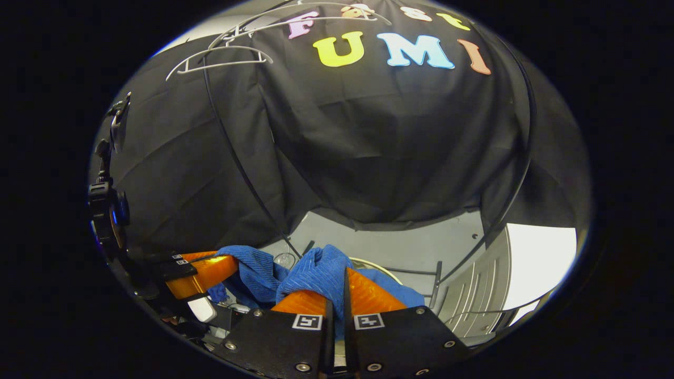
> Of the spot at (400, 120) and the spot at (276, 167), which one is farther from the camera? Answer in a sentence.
The farther one is the spot at (276, 167).
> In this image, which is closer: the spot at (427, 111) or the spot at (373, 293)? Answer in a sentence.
It looks like the spot at (373, 293) is nearer.
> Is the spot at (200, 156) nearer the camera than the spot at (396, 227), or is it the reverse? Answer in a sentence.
It looks like the spot at (200, 156) is nearer.
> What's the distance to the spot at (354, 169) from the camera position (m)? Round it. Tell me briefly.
Close to 0.91 m.
